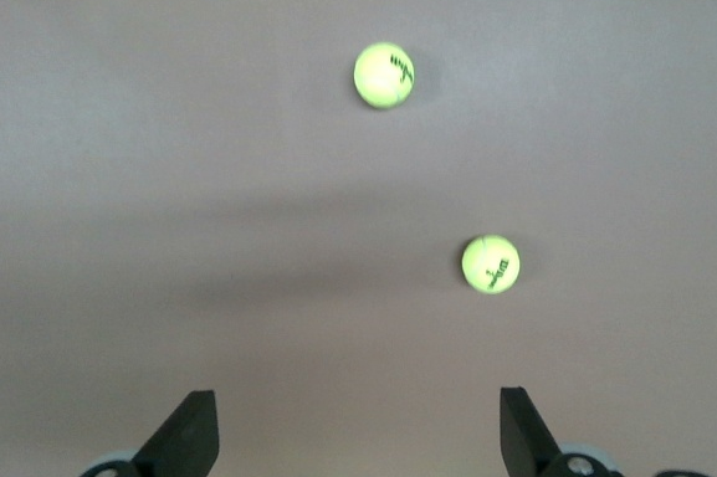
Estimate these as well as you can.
gripper opening for the yellow-green tennis ball @ [383, 67] ... 0.064 meters
the yellow-green tennis ball @ [383, 67] range from camera ... 0.516 meters
